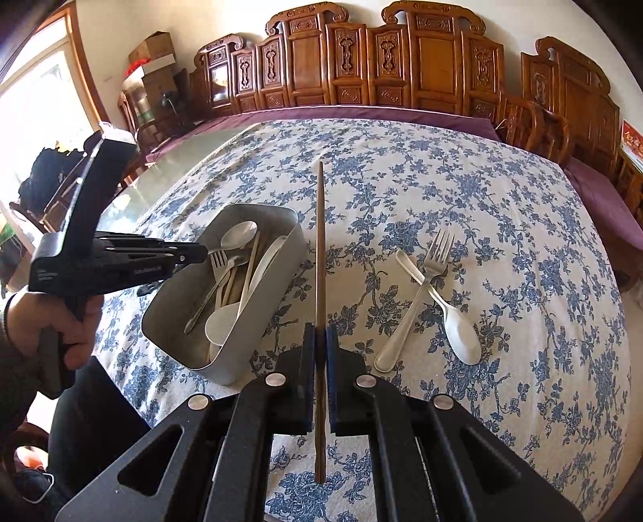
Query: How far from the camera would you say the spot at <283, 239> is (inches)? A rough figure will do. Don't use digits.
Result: twelve inches
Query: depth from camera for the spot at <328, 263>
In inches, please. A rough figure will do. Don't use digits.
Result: twelve inches
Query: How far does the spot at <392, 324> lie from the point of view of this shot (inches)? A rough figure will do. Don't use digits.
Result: nine inches
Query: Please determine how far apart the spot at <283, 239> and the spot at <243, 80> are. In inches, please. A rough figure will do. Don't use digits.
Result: sixty-three inches
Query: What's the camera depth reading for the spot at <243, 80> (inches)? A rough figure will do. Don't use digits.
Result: forty-eight inches
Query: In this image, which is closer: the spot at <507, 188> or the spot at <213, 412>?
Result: the spot at <213, 412>
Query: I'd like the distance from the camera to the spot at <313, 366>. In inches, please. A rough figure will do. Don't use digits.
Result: three inches
